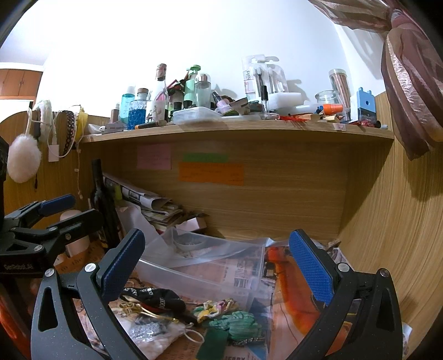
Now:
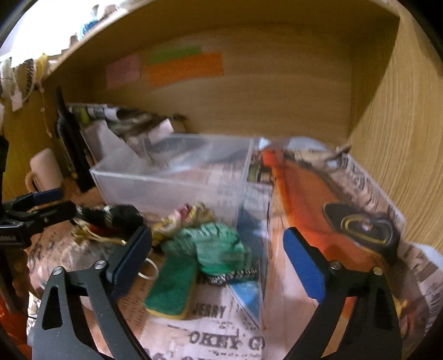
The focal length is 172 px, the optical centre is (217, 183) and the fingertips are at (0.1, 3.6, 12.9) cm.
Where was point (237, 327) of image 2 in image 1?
out of view
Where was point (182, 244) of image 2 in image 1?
[219, 323]
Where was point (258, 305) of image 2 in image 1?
[266, 356]
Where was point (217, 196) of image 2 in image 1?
[233, 287]
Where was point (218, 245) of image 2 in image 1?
[243, 324]
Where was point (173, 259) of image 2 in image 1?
[212, 331]
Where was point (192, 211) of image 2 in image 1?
[227, 304]
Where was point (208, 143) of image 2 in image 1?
[226, 243]
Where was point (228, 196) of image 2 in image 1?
[242, 288]
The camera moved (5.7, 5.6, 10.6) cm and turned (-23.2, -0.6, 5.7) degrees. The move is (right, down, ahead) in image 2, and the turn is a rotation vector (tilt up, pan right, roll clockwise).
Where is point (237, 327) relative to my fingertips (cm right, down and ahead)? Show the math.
Match in image 1: out of view, so can't triangulate
Depth: about 11.0 cm
Right of the camera: about 1.8 cm
Down from the camera: about 12.5 cm
Offset = (right, down, depth) - fingertips = (1.8, 12.5, 11.0) - (0.1, 3.6, 12.9) = (1.7, 8.9, -1.9) cm
Between the fingers? no
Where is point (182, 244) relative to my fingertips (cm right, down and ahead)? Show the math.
Match in image 1: (219, 323)
Lens distortion: too large to triangulate
Depth: about 15.8 cm
Right of the camera: about -3.4 cm
Down from the camera: about 5.9 cm
Offset = (right, down, depth) - fingertips = (-3.4, 5.9, 15.8) - (0.1, 3.6, 12.9) = (-3.5, 2.3, 2.9) cm
Between the fingers? no
